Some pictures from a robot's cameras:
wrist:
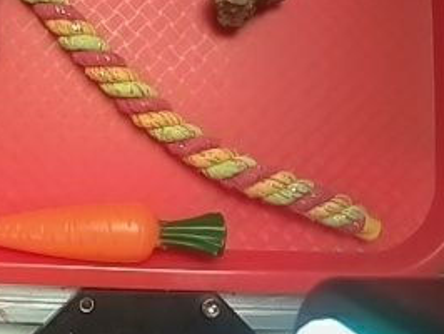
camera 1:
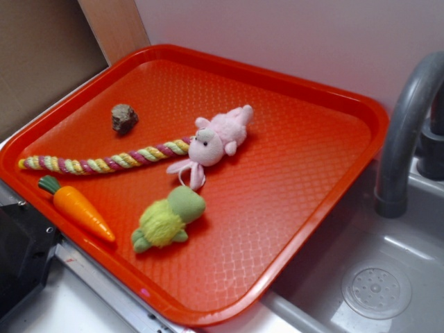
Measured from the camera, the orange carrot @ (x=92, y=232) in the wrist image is 0.259m away.
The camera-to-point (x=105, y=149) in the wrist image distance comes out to 0.279m.
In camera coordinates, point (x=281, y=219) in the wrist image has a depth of 0.301m.
